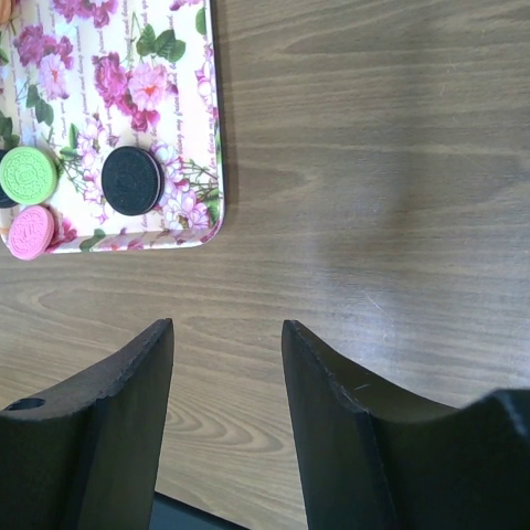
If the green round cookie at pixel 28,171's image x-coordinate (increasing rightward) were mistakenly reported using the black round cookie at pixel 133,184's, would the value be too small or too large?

too large

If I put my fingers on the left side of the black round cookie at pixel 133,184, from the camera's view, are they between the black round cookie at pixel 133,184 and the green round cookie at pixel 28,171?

yes

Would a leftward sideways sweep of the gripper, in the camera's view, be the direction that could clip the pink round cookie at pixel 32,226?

yes

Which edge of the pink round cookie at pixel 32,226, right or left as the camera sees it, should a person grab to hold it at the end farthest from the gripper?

left

